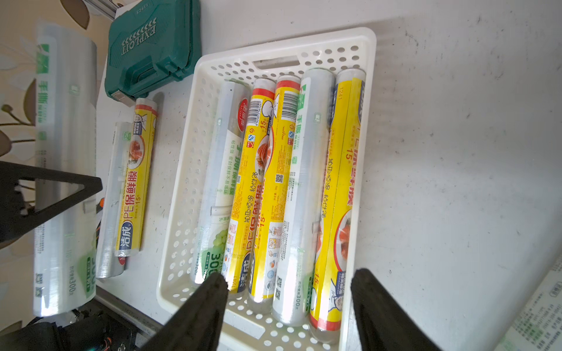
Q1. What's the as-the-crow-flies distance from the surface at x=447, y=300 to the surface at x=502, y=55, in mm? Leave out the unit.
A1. 266

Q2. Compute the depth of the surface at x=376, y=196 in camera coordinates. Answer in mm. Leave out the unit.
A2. 256

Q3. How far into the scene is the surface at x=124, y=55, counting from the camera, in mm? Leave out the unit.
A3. 461

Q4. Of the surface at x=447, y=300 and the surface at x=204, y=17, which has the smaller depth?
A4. surface at x=447, y=300

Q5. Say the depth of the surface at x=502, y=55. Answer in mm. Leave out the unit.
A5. 224

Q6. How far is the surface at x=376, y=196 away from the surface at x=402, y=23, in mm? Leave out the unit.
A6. 224

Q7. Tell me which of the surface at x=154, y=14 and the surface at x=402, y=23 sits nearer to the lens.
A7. surface at x=402, y=23

